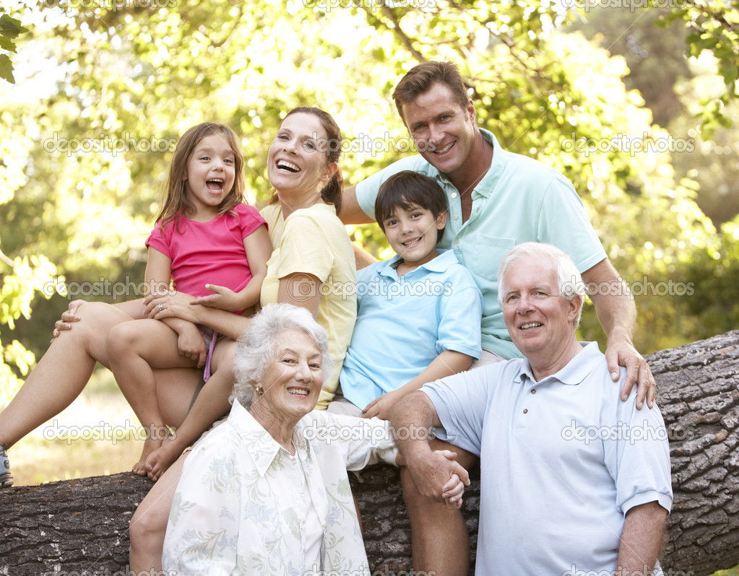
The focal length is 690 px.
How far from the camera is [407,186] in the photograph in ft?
10.4

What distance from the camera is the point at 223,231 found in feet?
10.2

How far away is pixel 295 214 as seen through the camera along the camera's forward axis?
2.86 metres

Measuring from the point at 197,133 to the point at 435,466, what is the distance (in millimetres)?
1844

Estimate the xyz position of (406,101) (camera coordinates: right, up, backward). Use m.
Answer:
(0.18, 0.89, -3.31)

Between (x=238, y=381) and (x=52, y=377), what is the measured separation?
833 millimetres

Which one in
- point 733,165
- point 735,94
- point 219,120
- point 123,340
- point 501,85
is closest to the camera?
point 123,340

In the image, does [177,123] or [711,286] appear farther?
[711,286]

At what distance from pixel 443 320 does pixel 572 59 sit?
4438 mm

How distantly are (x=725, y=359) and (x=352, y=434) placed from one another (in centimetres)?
213

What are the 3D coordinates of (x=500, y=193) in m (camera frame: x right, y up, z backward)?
(0.60, 0.44, -3.17)

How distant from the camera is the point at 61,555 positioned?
247cm

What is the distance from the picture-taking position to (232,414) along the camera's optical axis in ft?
7.73

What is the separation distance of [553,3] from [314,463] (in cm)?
430

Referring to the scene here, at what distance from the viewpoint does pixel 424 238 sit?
3119 mm

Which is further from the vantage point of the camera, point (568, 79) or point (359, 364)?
point (568, 79)

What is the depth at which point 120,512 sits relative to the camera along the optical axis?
2.59 m

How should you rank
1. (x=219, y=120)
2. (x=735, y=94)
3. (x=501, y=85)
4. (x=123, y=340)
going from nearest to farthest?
1. (x=123, y=340)
2. (x=735, y=94)
3. (x=501, y=85)
4. (x=219, y=120)

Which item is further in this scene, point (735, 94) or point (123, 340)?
point (735, 94)

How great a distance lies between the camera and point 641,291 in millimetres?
9352

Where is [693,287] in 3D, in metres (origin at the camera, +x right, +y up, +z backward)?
(4.05, 0.00, -8.66)

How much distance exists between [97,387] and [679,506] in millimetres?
13162

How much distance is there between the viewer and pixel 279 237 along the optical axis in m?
3.24
